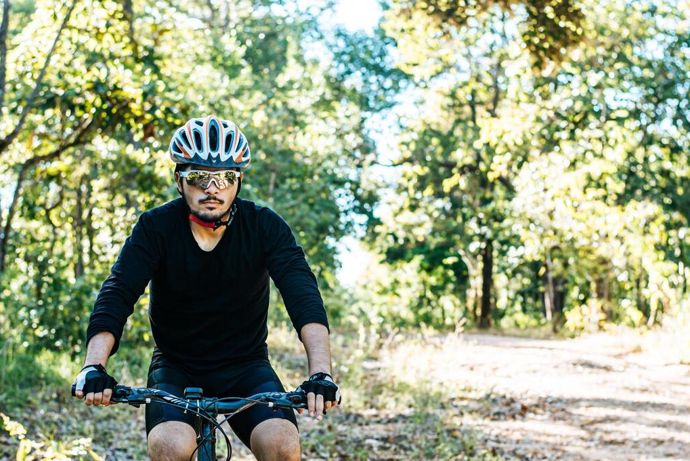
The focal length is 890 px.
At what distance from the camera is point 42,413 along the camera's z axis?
8265 mm

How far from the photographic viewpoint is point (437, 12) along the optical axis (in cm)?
1026

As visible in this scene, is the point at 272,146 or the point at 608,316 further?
the point at 608,316

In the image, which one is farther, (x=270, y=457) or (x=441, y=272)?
(x=441, y=272)

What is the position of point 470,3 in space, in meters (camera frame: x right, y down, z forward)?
(1.44, -2.59, 10.30)

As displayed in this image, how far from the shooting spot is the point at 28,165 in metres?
10.2

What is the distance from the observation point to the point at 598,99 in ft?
69.7

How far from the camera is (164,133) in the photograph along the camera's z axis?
38.2 feet

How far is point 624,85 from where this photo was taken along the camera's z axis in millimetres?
21404

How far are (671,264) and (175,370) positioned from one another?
1582cm

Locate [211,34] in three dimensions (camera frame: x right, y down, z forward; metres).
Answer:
(-3.28, -4.80, 22.22)

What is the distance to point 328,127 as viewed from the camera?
750 inches

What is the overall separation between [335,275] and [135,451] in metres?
10.6

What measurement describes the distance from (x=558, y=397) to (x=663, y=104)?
12.9 meters

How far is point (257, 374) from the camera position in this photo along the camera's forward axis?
3.74 m

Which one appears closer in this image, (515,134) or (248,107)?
(515,134)

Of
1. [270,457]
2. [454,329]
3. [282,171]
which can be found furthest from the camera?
[454,329]

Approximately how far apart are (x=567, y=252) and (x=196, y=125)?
58.2ft

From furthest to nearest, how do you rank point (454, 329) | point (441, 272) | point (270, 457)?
point (441, 272), point (454, 329), point (270, 457)

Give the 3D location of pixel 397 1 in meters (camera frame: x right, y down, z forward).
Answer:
(0.62, -2.72, 10.68)

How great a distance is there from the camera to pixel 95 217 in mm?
15570

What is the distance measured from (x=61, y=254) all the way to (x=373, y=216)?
57.9 ft

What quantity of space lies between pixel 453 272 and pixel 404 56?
18.4m
